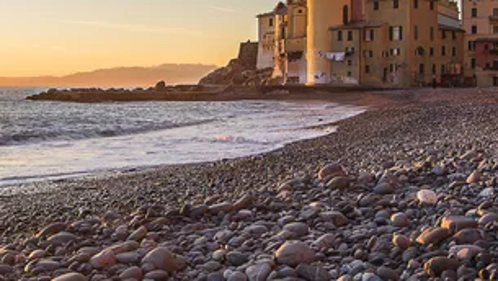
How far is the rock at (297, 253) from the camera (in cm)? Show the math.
Opposite edges: (273, 254), (315, 254)
Actual size ≈ 32.0 cm
Apparent size = 315 − 273 = 42 px
Focal length ≈ 640 px
Distance = focal length × actual size ÷ apparent size = 640 × 32.0 ÷ 42 = 487.6 cm
